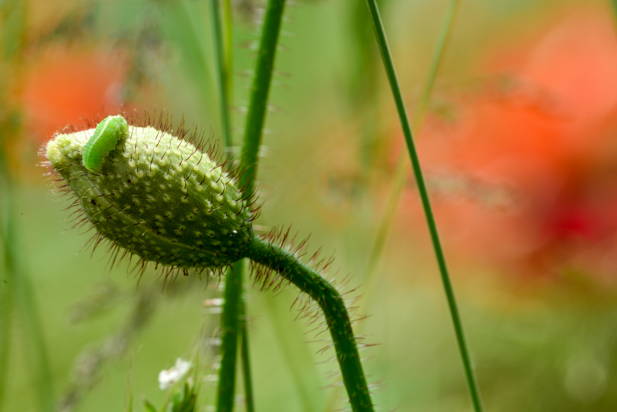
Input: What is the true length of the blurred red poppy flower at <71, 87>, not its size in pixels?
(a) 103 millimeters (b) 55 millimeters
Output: b
